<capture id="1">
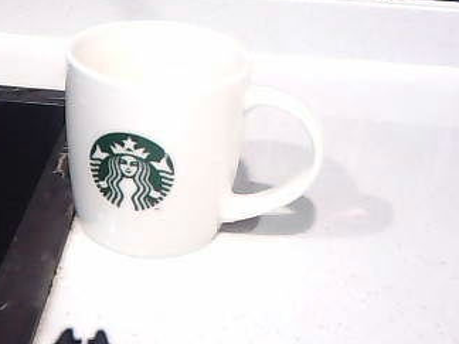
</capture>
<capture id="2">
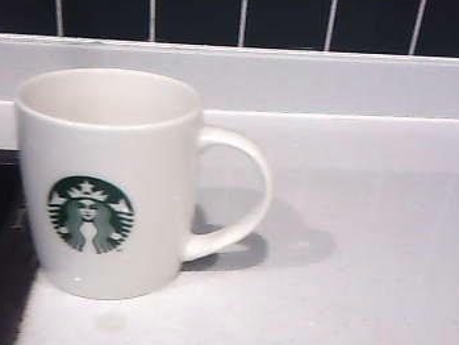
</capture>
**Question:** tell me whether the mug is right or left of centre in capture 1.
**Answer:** Left

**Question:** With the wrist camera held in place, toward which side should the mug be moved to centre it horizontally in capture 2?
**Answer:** Right

